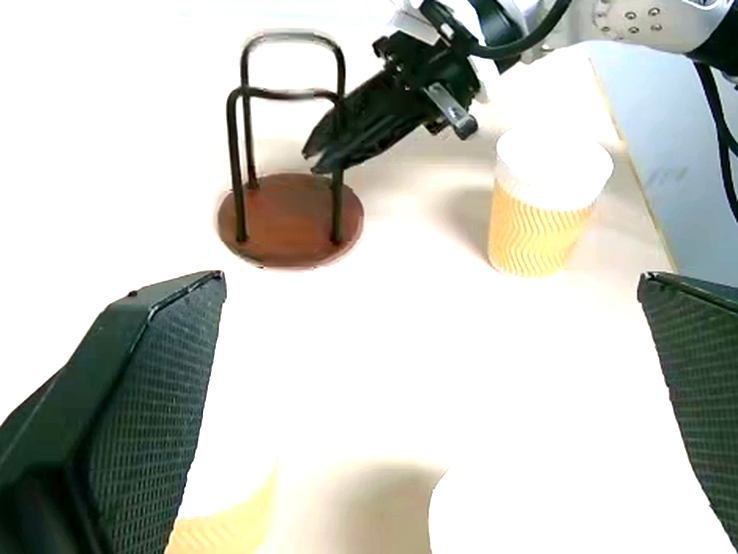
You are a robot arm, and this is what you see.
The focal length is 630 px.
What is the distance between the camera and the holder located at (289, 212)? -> 448 mm
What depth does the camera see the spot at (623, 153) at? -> 546 mm
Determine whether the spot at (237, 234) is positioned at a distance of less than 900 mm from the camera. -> yes
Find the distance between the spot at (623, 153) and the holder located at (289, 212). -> 306 mm
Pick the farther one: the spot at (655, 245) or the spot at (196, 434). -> the spot at (655, 245)
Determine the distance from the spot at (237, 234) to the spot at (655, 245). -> 298 mm
